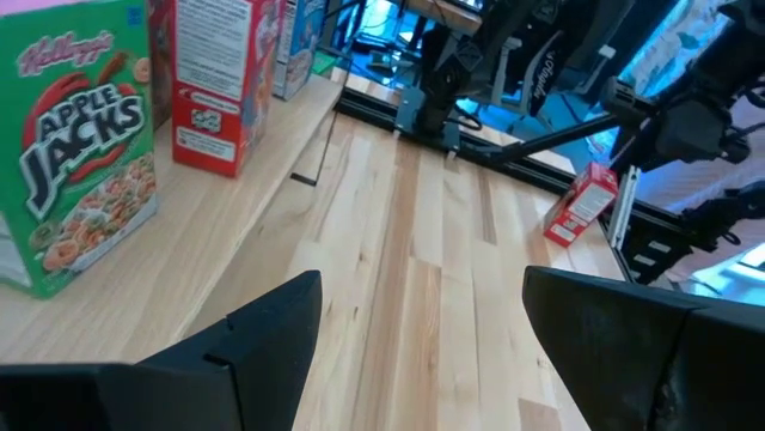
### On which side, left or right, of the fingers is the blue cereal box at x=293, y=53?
left

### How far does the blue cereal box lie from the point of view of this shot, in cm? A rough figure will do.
approximately 34 cm

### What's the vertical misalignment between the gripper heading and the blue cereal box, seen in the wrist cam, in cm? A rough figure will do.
up 8 cm

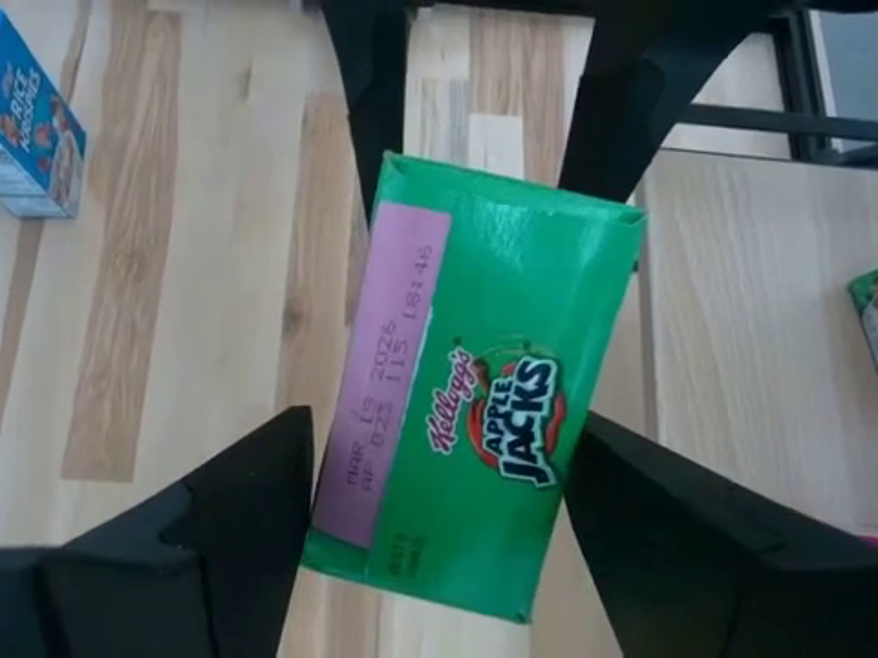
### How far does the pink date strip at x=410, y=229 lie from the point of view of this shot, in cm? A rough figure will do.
approximately 9 cm

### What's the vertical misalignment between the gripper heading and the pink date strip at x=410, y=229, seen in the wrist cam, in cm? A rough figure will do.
up 4 cm

